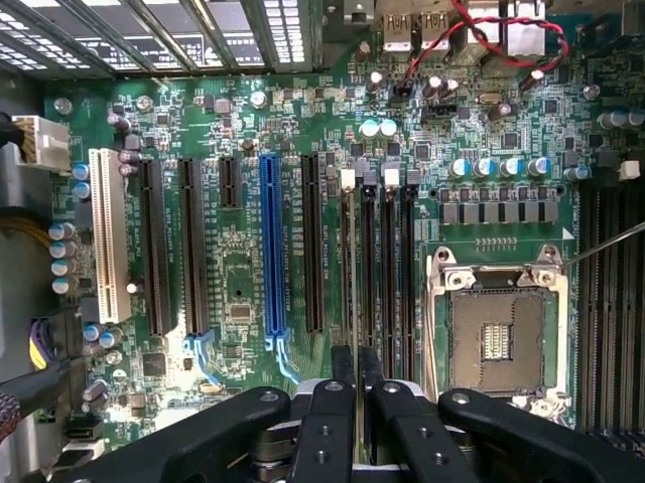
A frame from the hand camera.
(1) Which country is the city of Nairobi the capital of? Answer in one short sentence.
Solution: Nairobi is the capital of Kenya.
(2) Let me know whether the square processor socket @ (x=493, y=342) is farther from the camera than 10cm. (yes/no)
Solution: yes
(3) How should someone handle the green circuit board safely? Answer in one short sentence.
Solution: Hold it by its edges and ground yourself first to avoid static damage.
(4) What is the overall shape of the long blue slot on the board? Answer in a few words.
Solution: A long, narrow rectangle
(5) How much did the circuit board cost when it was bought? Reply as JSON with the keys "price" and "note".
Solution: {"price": null, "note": "The price can't be told from the photo."}
